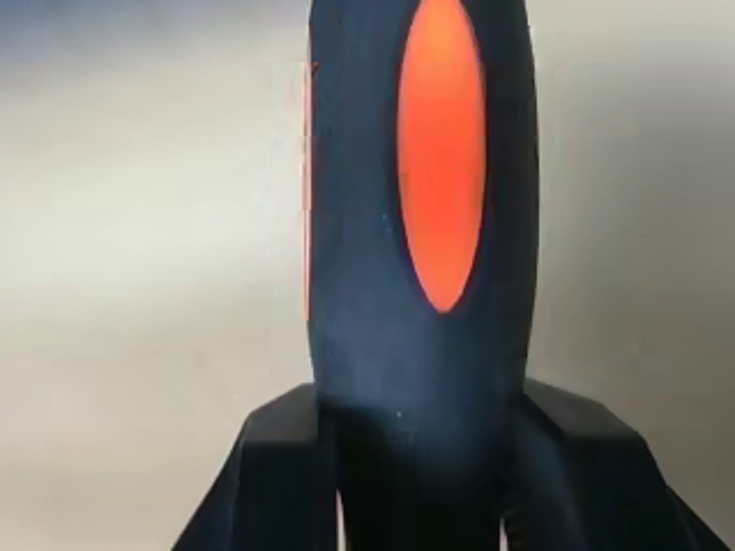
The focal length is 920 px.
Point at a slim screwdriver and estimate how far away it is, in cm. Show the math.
Position in the image: (425, 208)
Endpoints: (316, 375), (524, 375)
Apparent size = 524 - 316 = 208 px
True size ≈ 2.0 cm
Distance from the camera = focal length · true size / apparent size = 920 · 2.0 / 208 = 8.8 cm
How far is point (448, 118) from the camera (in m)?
0.085
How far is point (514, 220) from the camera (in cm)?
8.7
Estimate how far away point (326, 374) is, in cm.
9.0
